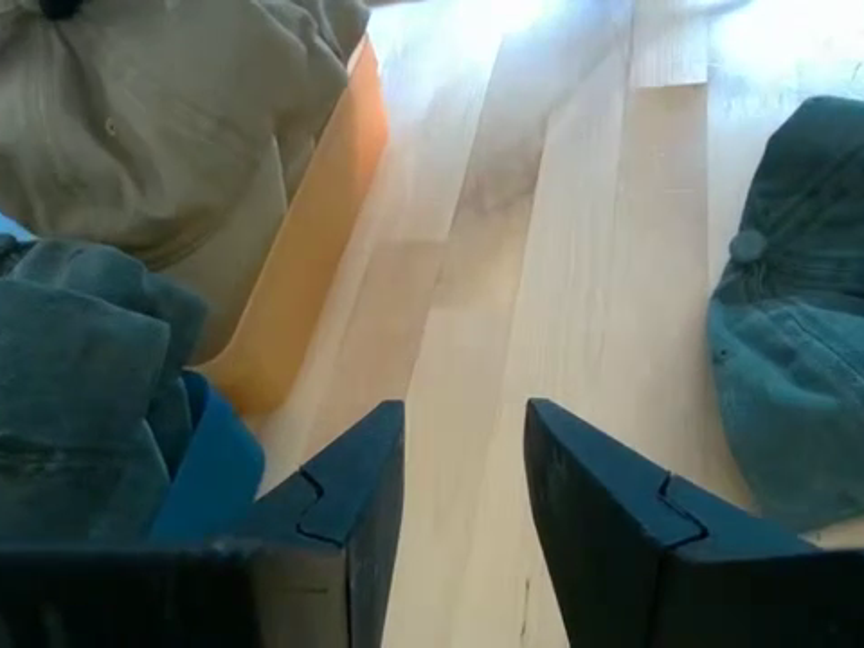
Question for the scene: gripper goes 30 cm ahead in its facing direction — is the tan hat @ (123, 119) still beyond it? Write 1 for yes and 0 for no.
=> 0
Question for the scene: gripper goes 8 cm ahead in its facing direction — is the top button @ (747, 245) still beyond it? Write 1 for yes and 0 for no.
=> 1
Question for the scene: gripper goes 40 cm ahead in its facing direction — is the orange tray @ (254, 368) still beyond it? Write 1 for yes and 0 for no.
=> 0
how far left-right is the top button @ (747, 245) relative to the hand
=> 14.7 cm to the right
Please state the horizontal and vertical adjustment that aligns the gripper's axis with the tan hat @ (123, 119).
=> 14.8 cm to the left and 5.5 cm up
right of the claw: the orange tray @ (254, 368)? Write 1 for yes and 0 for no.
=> 0
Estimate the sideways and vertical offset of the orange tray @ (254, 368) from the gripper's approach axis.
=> 8.8 cm to the left and 6.1 cm down
